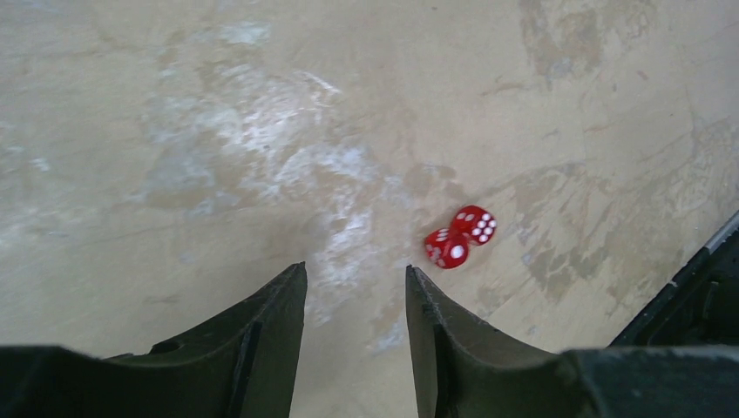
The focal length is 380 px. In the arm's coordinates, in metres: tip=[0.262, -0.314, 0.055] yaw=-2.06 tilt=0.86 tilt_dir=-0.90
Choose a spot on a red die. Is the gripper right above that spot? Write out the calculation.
Red die: pixel (447, 248)
Spot straight below the gripper: (321, 254)
Error right in the image ≈ 0.065 m
Error up in the image ≈ 0.002 m
Image right, in the arm's axes = (cos(yaw), sin(yaw)) = (cos(-2.06), sin(-2.06)) = (-0.470, -0.883)
Image up, in the arm's axes = (-sin(yaw), cos(yaw)) = (0.883, -0.470)
Move = error right · image right + error up · image up = 0.065 · (-0.470, -0.883) + 0.002 · (0.883, -0.470) = (-0.029, -0.058) m
Target = tip + move = (0.262, -0.314) + (-0.029, -0.058) = (0.233, -0.372) m
Length of the move = √((-0.029)² + (-0.058)²) = 0.065 m
Lined up (within 0.02 m)? 0.065 ≥ 0.02, so no
